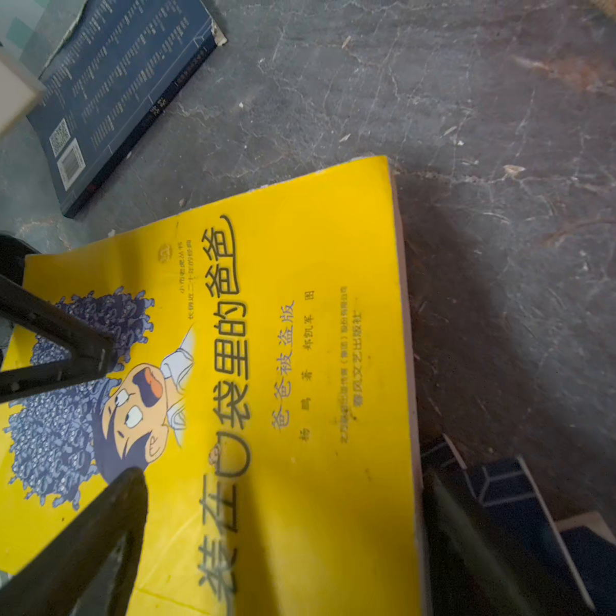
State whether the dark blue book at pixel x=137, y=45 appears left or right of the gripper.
Left
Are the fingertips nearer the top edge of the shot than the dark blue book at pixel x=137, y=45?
No
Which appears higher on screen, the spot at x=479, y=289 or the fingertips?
The spot at x=479, y=289
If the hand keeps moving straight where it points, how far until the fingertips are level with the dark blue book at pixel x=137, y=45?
26.0 centimeters
